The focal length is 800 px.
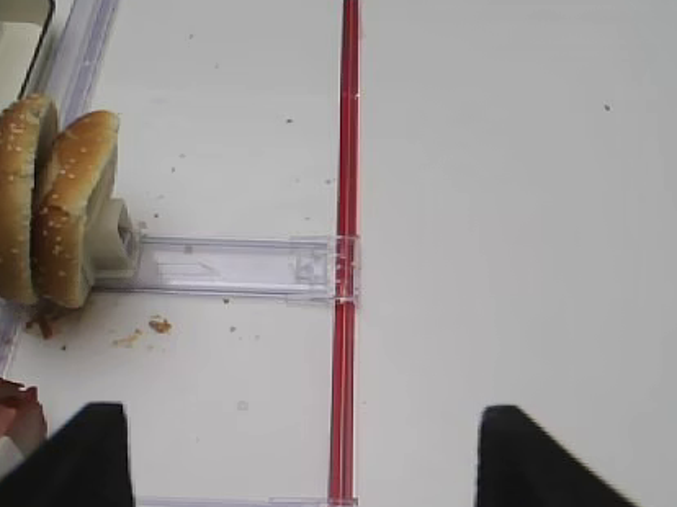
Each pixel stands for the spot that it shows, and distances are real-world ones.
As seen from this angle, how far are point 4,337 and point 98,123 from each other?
4.54 inches

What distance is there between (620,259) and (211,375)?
0.709ft

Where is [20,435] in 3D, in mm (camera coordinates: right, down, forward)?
(-121, 69, 302)

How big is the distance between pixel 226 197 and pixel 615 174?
21.6 cm

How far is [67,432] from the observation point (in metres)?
0.104

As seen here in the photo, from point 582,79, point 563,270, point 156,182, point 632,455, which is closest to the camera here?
point 632,455

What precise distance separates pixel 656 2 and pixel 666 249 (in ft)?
0.692

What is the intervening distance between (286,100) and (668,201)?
22.2cm

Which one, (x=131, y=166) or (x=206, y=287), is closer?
(x=206, y=287)

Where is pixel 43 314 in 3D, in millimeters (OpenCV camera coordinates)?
(-145, 30, 387)

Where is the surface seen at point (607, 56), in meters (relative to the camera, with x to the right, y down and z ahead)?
(0.169, -0.124, 0.511)

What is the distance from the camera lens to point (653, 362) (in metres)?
0.383

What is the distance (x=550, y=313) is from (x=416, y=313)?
0.066 metres

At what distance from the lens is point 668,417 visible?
0.367 metres

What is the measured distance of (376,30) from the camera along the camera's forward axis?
0.523 m

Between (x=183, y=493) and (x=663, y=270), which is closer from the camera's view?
(x=183, y=493)

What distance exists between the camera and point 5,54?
0.499 m

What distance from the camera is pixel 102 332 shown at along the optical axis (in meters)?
0.383

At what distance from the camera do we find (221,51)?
506mm

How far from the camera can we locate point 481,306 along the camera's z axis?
0.399 m

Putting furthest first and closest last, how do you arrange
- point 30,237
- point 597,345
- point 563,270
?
point 563,270
point 597,345
point 30,237

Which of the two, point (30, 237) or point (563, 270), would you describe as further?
point (563, 270)

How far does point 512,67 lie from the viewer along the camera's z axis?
0.503m
